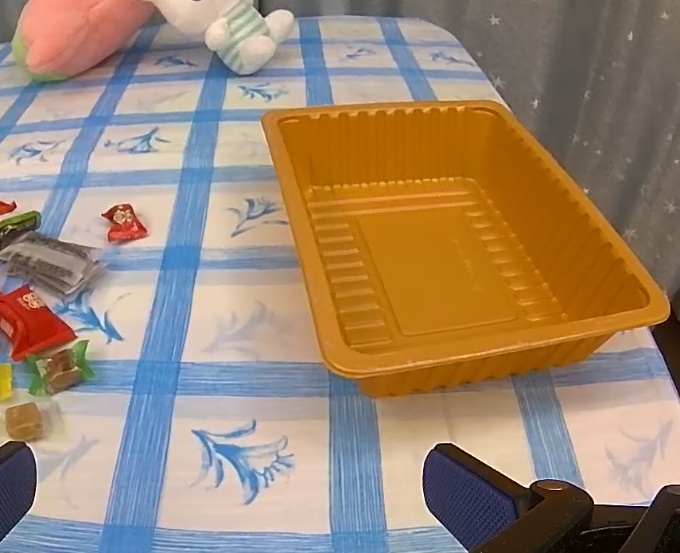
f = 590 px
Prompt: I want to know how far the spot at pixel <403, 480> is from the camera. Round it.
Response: 30 centimeters.

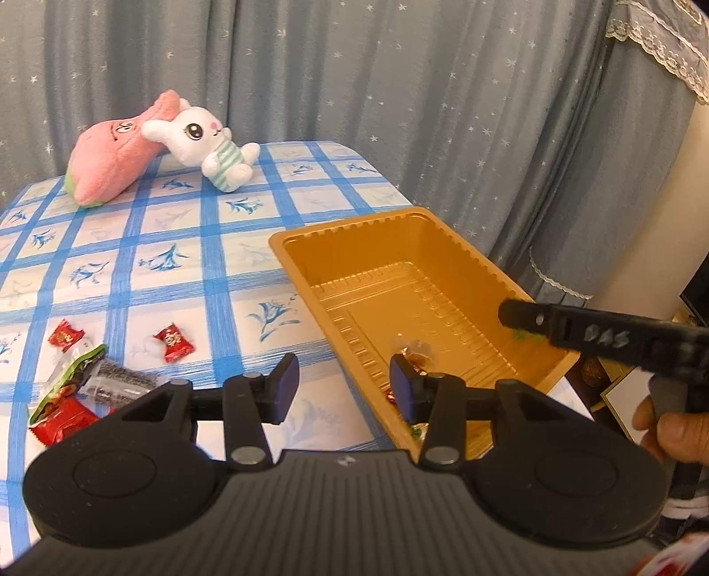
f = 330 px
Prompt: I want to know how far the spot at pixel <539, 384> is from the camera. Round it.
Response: 23 centimeters.

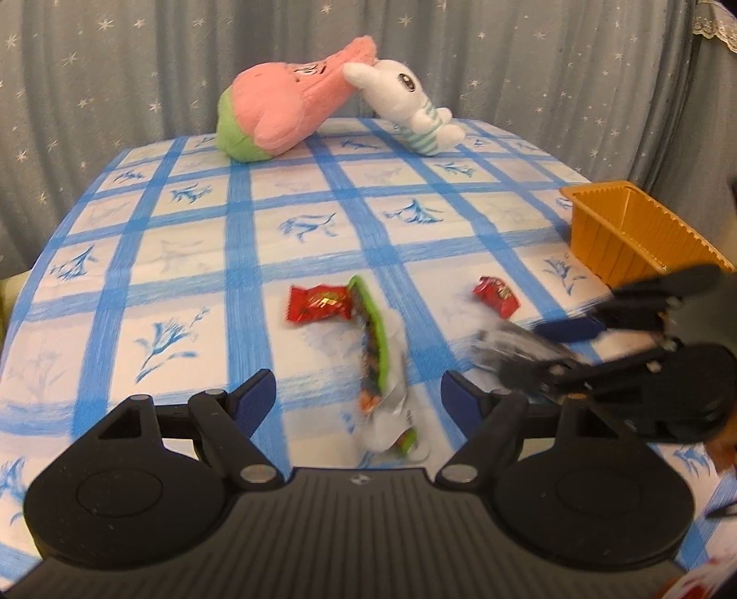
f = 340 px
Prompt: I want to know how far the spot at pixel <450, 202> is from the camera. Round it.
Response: 37 centimeters.

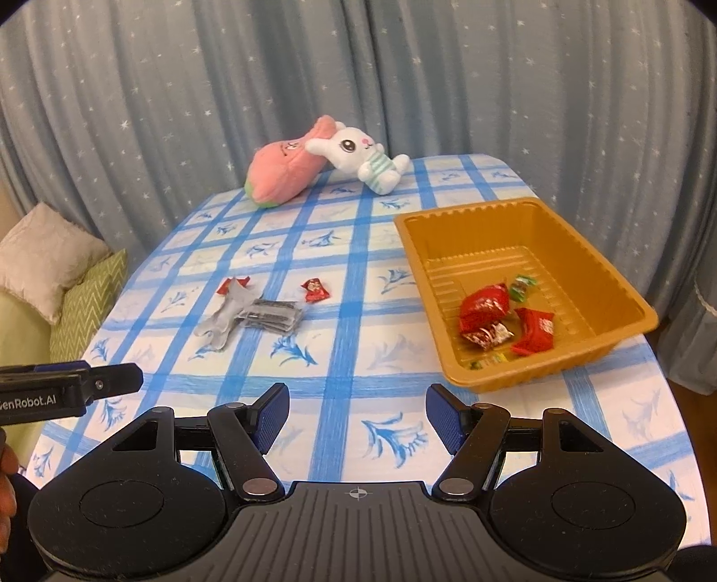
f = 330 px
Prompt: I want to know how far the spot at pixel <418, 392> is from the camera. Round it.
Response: 30 centimeters.

